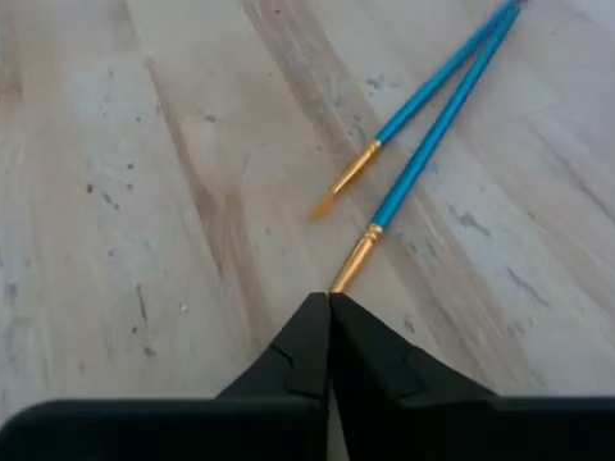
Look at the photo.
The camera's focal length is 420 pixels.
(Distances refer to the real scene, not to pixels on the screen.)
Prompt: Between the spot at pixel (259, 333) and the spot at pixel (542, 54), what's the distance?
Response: 149 mm.

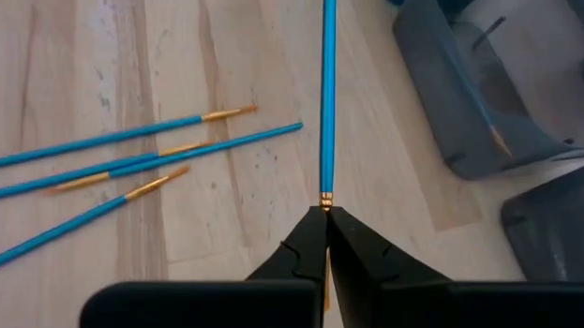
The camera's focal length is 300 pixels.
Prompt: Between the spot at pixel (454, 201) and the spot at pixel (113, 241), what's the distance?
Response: 243 mm.

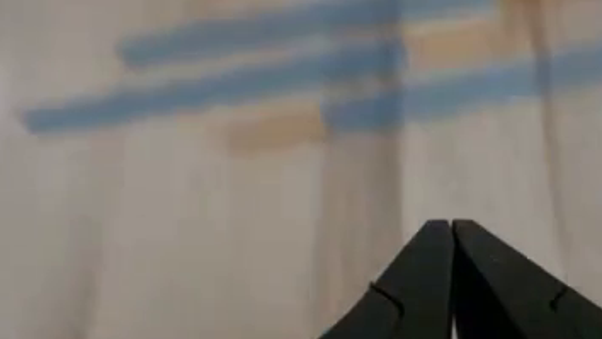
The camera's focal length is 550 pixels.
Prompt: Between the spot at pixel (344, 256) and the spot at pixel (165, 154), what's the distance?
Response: 69 mm.

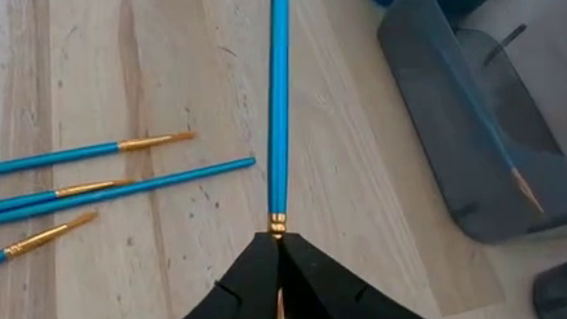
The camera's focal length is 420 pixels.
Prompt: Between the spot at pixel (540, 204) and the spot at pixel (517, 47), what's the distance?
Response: 208 mm.

